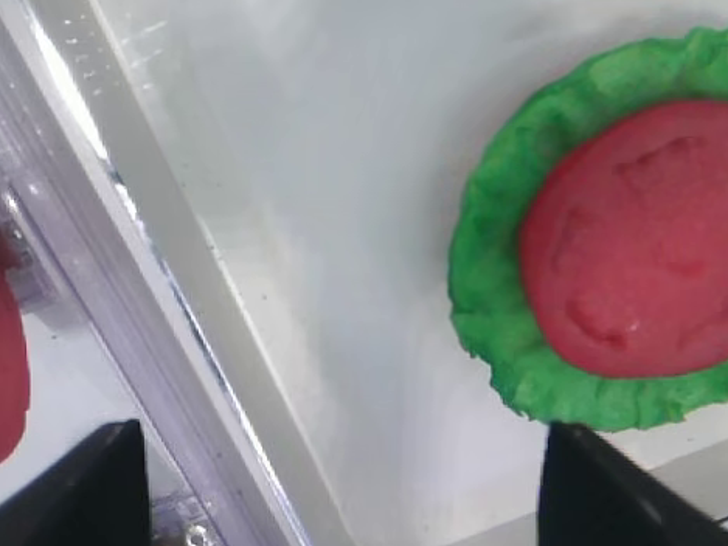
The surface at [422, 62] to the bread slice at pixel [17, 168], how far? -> This image doesn't seem to have a bread slice in it.
